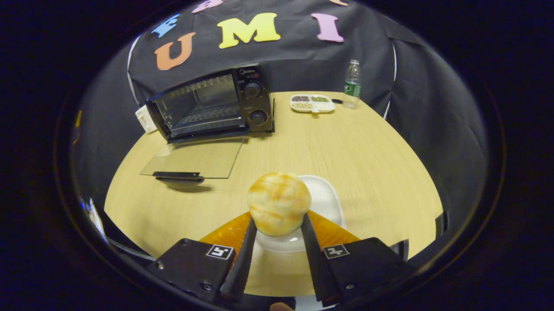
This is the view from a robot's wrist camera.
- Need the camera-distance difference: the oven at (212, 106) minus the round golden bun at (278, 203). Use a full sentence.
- Taking the round golden bun at (278, 203) as the reference, the oven at (212, 106) is farther away by 30 centimetres.
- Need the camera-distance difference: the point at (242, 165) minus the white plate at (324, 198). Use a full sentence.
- Taking the white plate at (324, 198) as the reference, the point at (242, 165) is farther away by 7 centimetres.
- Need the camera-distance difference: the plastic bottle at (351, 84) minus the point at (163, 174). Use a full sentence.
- Taking the point at (163, 174) as the reference, the plastic bottle at (351, 84) is farther away by 15 centimetres.
